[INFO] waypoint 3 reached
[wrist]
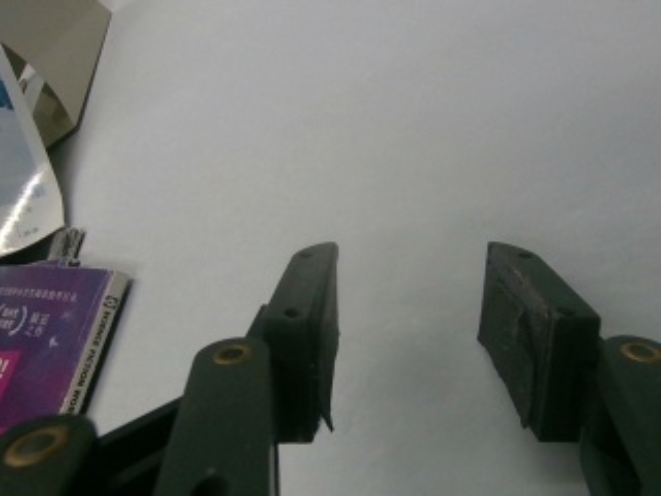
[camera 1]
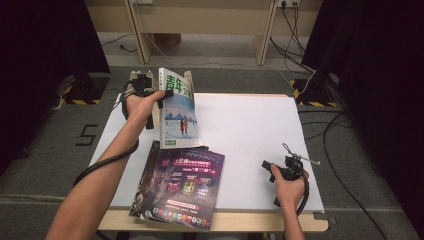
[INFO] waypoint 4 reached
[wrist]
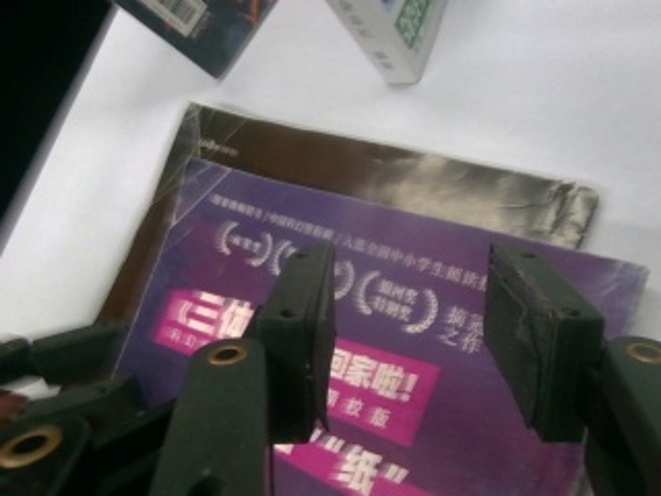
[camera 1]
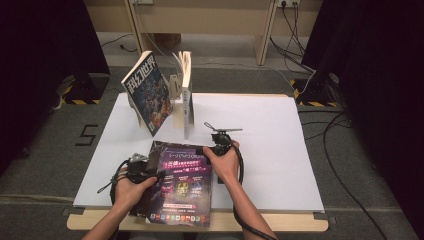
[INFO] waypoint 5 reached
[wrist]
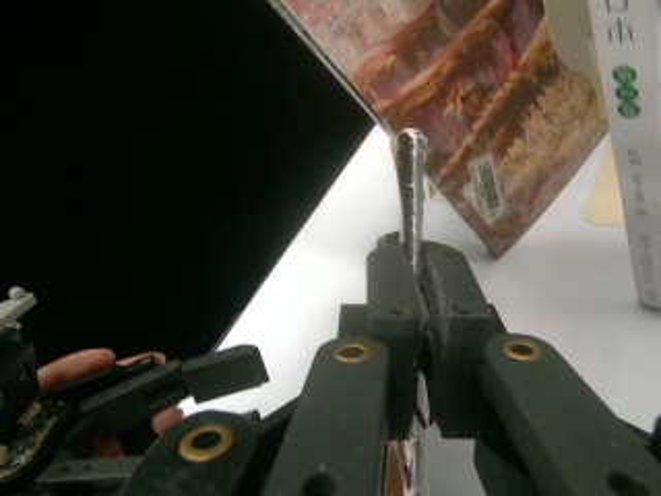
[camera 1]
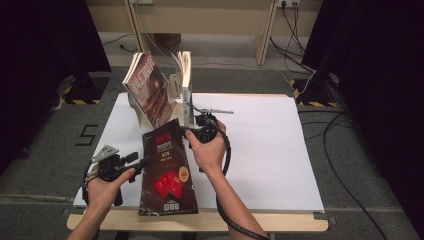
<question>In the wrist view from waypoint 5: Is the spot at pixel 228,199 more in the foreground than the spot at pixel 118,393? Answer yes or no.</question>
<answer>no</answer>
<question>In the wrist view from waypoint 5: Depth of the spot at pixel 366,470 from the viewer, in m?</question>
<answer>0.048</answer>
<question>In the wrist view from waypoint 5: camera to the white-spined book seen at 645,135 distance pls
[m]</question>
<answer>0.142</answer>
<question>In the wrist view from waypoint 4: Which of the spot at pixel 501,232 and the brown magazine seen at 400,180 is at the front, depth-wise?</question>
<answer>spot at pixel 501,232</answer>
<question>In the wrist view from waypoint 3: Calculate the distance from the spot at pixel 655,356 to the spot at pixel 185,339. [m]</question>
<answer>0.154</answer>
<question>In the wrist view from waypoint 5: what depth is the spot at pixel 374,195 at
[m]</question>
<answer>0.436</answer>
